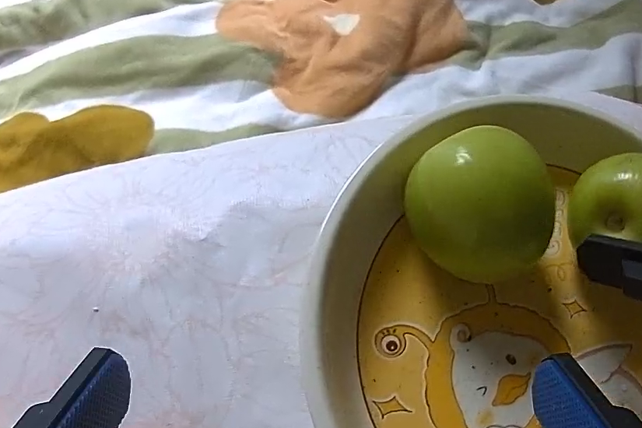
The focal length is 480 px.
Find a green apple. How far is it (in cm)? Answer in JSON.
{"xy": [480, 196], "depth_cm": 15.1}
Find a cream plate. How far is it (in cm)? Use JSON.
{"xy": [419, 361], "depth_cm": 16.7}
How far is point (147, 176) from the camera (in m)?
0.219
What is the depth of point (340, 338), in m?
0.157
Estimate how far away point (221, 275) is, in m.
0.186
